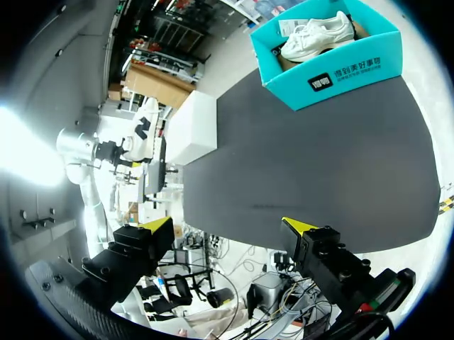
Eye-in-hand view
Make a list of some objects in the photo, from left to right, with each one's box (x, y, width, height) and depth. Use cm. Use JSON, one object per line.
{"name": "brown cardboard box", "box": [108, 84, 14, 17], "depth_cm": 322.8}
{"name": "brown cardboard box", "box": [121, 89, 11, 11], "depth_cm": 347.0}
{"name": "brown cardboard box", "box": [126, 65, 68, 43], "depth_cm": 302.9}
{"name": "brown cardboard box", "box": [129, 202, 9, 10], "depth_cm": 337.5}
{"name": "brown cardboard box", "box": [129, 212, 10, 12], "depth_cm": 325.0}
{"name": "white box", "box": [165, 91, 52, 74], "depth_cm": 62.8}
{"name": "brown cardboard box", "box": [174, 225, 9, 13], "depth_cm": 270.5}

